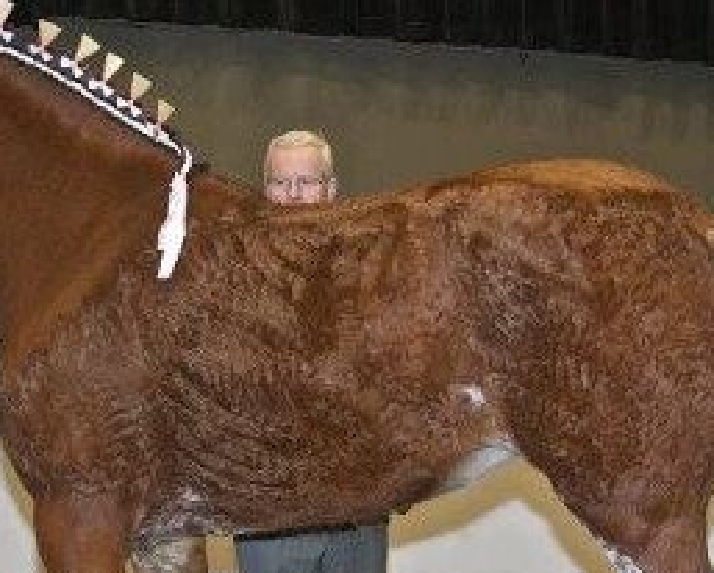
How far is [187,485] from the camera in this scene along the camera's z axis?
412 centimetres

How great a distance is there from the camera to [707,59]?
15.8 m

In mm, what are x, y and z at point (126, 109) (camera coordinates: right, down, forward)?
(-498, -381, 4502)

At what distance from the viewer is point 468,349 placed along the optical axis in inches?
152

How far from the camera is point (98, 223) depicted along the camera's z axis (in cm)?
435

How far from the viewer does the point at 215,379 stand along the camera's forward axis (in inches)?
158

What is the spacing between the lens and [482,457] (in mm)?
3973

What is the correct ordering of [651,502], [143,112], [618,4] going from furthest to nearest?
[618,4], [143,112], [651,502]

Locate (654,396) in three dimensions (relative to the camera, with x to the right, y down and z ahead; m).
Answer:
(0.54, 0.20, 3.78)

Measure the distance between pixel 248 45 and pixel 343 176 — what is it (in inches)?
45.6

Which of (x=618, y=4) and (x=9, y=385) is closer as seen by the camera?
(x=9, y=385)

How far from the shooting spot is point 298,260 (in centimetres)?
399

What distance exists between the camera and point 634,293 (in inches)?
150

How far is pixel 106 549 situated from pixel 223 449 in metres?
0.31

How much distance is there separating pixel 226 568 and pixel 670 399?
4368 millimetres

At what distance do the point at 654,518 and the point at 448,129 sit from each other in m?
11.7

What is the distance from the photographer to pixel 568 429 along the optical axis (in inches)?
150

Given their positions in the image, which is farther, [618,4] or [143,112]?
[618,4]

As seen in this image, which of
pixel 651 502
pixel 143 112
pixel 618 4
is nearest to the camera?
pixel 651 502

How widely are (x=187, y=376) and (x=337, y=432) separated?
32cm

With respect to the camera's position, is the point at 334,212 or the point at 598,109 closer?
the point at 334,212

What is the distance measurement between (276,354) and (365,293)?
8.4 inches

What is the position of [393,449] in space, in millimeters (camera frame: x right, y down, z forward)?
(68, 307, 3924)
